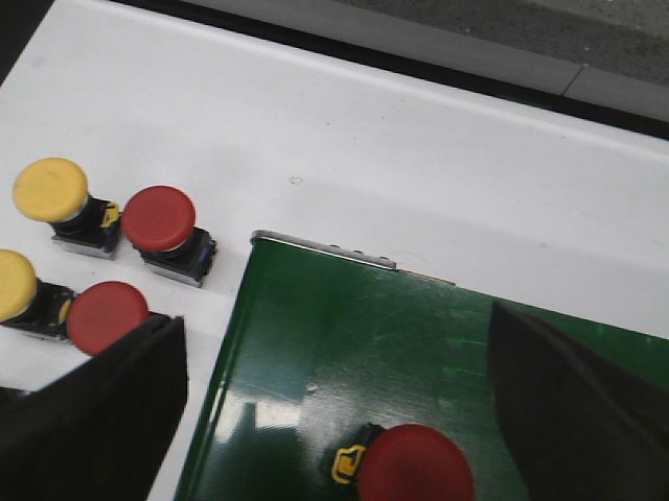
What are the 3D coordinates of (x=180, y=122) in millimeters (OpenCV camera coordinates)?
(-115, -78, 382)

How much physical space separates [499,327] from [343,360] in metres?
0.154

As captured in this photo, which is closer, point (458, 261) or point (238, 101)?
point (458, 261)

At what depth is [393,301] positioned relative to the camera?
0.269 metres

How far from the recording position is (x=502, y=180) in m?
0.381

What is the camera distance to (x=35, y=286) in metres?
0.257

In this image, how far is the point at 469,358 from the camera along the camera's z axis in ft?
0.855

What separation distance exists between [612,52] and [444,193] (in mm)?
141

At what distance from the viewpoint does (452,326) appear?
10.48 inches

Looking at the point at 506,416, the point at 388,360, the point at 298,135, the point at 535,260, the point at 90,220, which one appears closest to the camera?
the point at 506,416

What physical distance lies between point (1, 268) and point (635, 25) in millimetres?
384

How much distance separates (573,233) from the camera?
367 millimetres

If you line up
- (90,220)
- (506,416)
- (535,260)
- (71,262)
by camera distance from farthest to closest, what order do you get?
(535,260) → (71,262) → (90,220) → (506,416)

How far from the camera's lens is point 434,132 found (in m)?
0.394

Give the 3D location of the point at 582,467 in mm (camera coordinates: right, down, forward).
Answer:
(38, 37, 80)

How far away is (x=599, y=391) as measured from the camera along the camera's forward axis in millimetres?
78

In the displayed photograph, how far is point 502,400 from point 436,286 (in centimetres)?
16.6

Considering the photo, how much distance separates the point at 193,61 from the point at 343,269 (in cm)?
23.3

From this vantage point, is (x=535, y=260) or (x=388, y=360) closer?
(x=388, y=360)

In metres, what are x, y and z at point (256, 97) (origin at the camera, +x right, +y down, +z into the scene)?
(-0.061, -0.100, 0.396)

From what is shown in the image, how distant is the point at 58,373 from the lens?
1.009 ft

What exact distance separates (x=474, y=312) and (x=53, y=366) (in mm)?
247

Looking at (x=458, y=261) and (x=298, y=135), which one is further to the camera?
(x=298, y=135)
